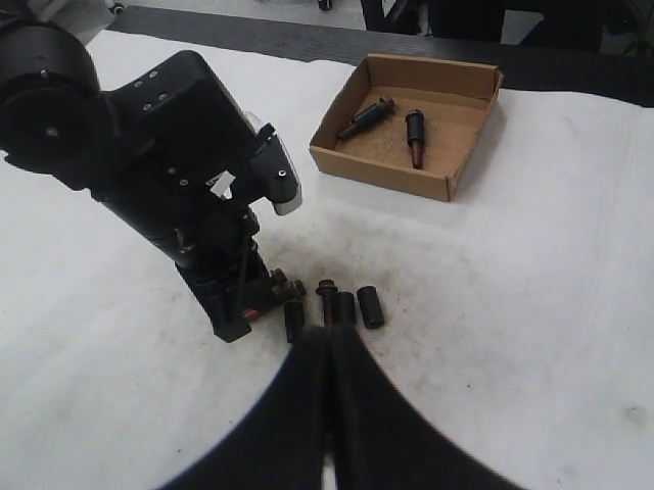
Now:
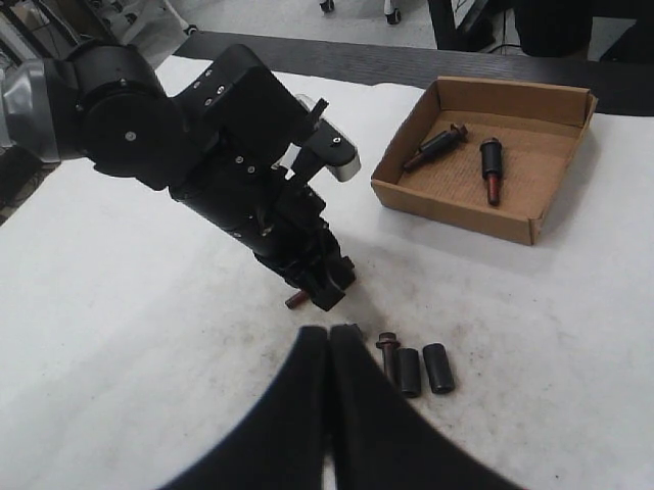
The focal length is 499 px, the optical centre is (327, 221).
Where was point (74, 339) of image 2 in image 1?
[17, 306]
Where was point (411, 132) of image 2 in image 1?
[344, 104]
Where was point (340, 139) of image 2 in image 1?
moved
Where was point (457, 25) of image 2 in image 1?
[386, 13]
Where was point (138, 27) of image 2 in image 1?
[59, 3]
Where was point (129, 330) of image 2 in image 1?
[75, 294]
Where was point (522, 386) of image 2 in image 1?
[441, 317]
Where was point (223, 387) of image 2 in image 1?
[173, 339]
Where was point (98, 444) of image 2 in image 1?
[50, 400]
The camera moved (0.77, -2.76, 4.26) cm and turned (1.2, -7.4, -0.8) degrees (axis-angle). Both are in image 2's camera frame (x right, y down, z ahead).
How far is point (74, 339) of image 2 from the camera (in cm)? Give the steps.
In image 1: (17, 306)
Lens distortion: small
Without the rotation = (17, 306) rotated by (-1.2, 7.4, 0.8) degrees = (98, 307)
Shift in y = 307 - 339 = -32 px
Pixels from centre = 307 - 221 = 86 px
Depth = (focal length * move down - pixels from centre * move ahead) / shift = (499 * (-2.76) - 86 * 4.26) / (-32) = (-1377.24 - 366.36) / (-32) = -1743.6 / (-32) = 54.5 cm
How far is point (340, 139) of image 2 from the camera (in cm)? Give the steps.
In image 1: it moved, so can't triangulate
Depth by eye: about 36.9 cm
